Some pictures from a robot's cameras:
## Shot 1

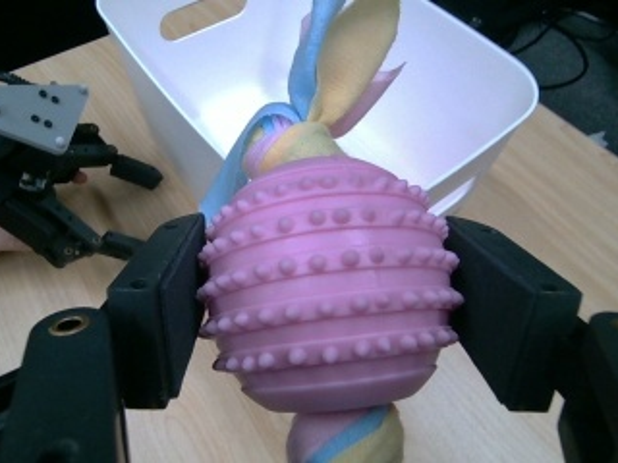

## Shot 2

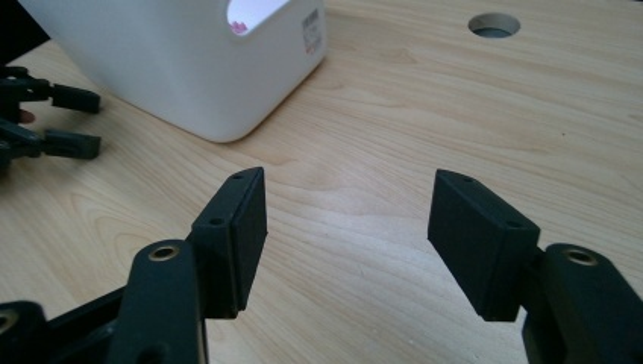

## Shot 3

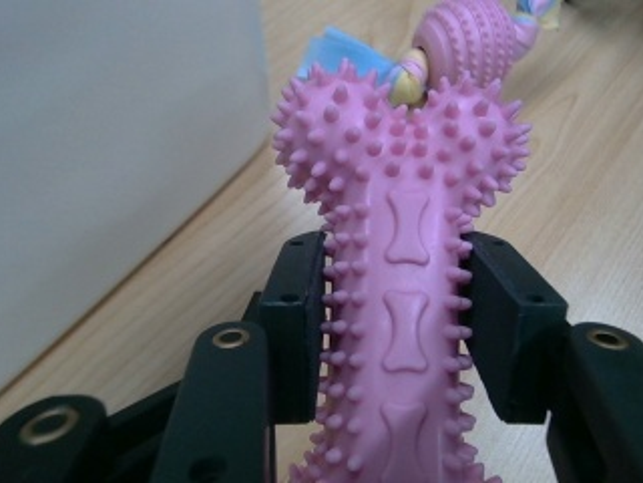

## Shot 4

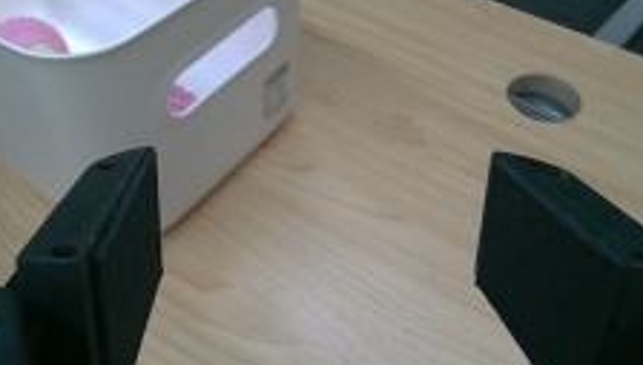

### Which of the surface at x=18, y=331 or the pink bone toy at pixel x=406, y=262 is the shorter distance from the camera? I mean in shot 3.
the pink bone toy at pixel x=406, y=262

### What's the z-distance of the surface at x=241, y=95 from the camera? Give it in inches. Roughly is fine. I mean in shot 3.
roughly 7in

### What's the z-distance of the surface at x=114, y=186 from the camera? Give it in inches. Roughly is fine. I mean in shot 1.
roughly 15in

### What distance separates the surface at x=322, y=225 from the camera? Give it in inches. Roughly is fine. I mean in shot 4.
roughly 15in

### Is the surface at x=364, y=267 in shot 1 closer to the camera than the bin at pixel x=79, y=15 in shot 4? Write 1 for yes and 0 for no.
1

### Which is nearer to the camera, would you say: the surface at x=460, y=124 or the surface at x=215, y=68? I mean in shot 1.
the surface at x=460, y=124

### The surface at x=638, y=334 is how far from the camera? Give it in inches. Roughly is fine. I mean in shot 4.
roughly 3in

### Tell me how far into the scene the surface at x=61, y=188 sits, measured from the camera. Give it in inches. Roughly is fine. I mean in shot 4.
roughly 13in

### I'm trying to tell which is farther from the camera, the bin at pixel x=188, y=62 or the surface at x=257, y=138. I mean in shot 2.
the surface at x=257, y=138

